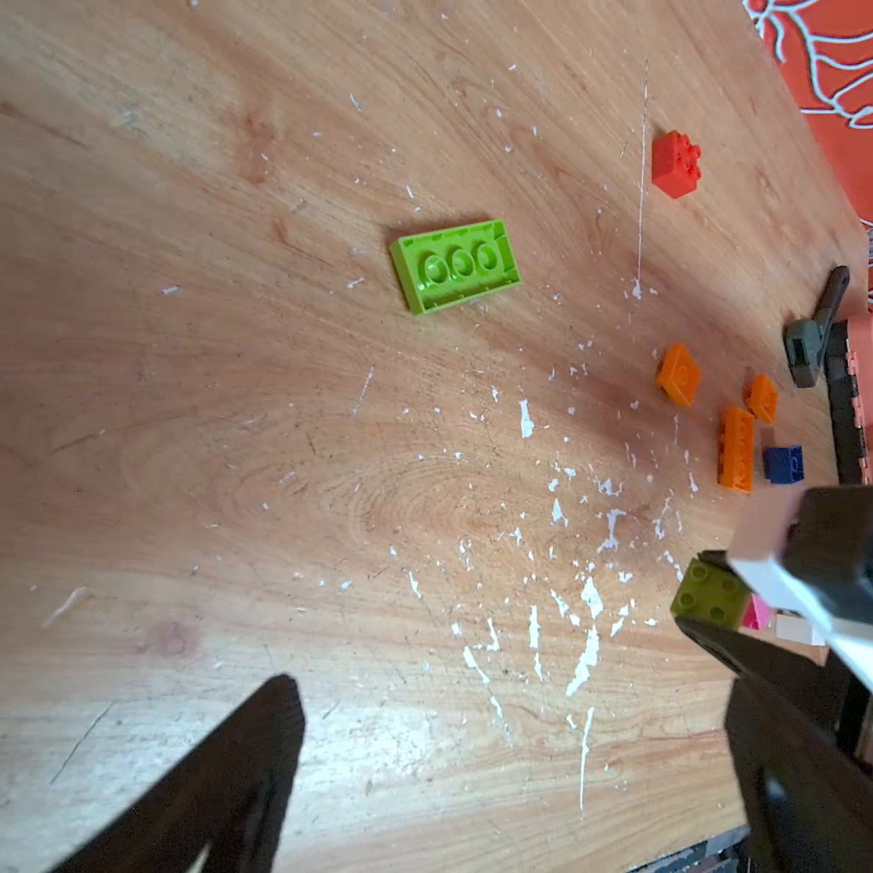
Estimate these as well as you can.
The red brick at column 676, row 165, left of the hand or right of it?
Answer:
Right.
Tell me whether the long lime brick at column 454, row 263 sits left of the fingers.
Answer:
Yes.
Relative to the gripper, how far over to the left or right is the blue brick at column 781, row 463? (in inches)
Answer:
Right: 9.8 in.
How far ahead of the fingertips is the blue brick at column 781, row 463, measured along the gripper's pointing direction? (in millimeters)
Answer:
Roughly 325 mm.
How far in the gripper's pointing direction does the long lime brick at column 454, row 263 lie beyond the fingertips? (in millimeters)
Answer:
Roughly 174 mm.
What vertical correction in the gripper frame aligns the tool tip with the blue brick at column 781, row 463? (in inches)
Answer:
Down: 5.8 in.
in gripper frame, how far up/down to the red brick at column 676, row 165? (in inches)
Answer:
Up: 3.3 in.
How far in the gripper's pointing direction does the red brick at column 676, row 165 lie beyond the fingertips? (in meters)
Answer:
Roughly 0.332 m.
